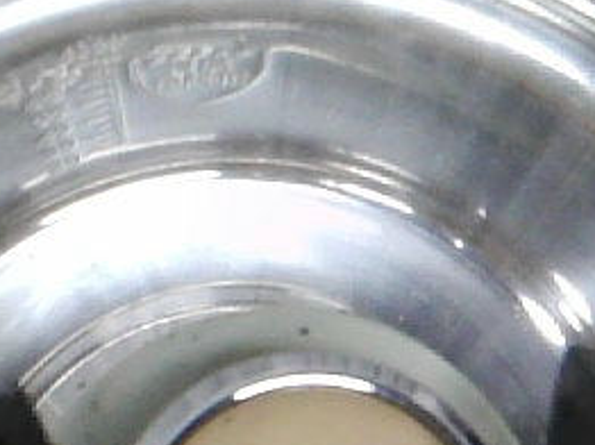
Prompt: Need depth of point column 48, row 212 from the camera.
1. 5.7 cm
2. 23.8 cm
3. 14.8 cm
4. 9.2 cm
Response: 2

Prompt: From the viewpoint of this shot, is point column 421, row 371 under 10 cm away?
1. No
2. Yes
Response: 1

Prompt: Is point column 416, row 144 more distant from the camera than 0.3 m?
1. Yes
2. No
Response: 2

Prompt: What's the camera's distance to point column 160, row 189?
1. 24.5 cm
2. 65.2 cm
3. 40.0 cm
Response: 1

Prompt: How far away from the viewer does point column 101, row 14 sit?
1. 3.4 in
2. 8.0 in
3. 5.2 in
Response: 2

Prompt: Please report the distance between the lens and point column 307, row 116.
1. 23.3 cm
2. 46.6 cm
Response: 1

